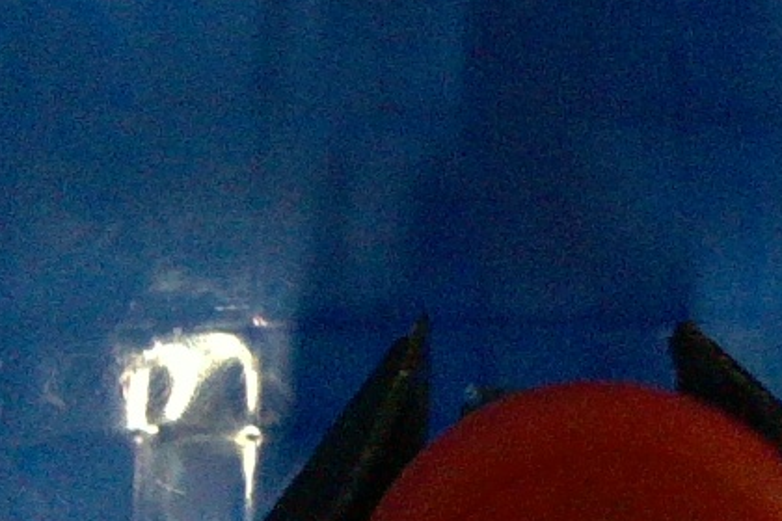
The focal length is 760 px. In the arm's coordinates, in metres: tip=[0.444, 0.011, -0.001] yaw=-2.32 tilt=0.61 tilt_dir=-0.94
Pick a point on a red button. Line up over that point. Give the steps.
Red button: at (611, 508)
Going straight down, the gripper lands at: (545, 369)
Offset right in the image ≈ -0.004 m
Offset up in the image ≈ -0.005 m
Image right, in the arm's axes = (cos(yaw), sin(yaw)) = (cos(-2.32), sin(-2.32)) = (-0.681, -0.732)
Image up, in the arm's axes = (-sin(yaw), cos(yaw)) = (0.732, -0.681)
Move = offset right * image right + offset up * image up = -0.004 * (-0.681, -0.732) + (-0.005) * (0.732, -0.681) = (-0.001, 0.006) m
Goal = tip + move = (0.444, 0.011) + (-0.001, 0.006) = (0.443, 0.017) m
Length of the move = sqrt((-0.001)^2 + 0.006^2) = 0.006 m
Lined up before moving (within 0.02 m)? 0.006 < 0.02, so yes
